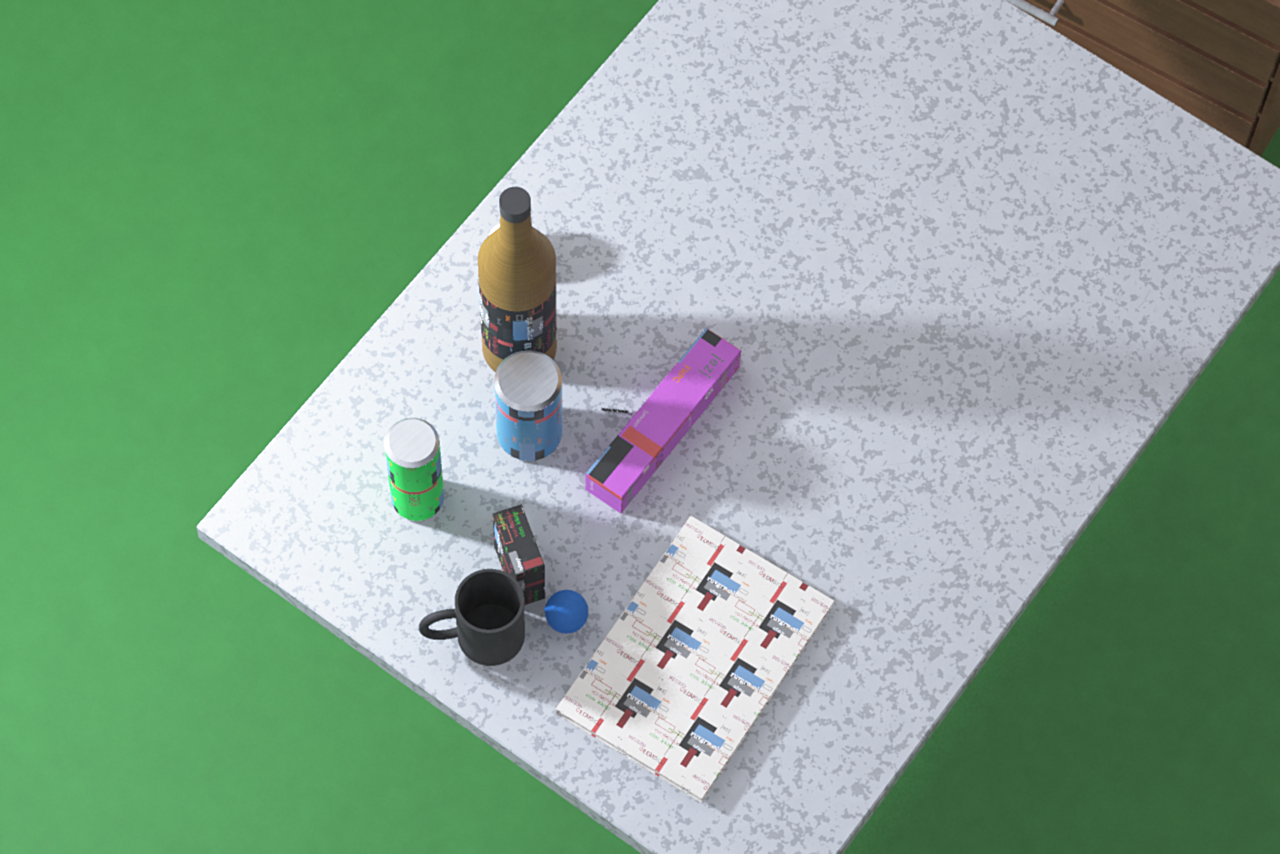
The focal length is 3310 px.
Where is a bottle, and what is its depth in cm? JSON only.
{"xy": [517, 284], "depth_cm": 316.7}
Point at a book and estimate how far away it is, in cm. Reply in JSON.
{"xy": [695, 658], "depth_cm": 320.1}
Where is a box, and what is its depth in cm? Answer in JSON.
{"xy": [519, 552], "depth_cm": 316.9}
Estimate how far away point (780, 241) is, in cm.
341.7
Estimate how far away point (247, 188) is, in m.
4.145
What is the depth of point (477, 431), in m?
3.317
